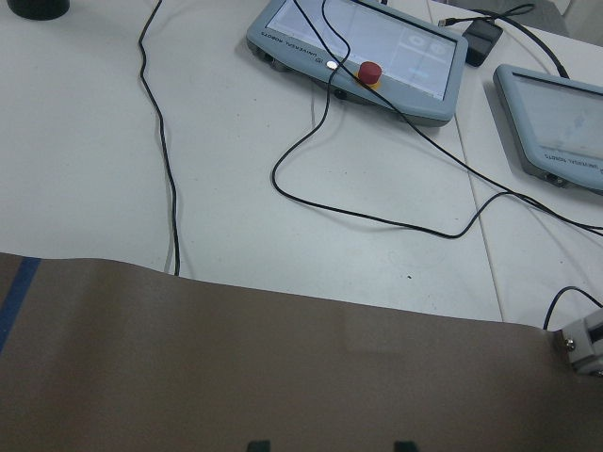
Query: Quick one: depth of the pendant at [377, 46]? Roughly is fine.
Result: 62 centimeters
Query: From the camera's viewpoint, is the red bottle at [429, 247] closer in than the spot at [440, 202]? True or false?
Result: not in view
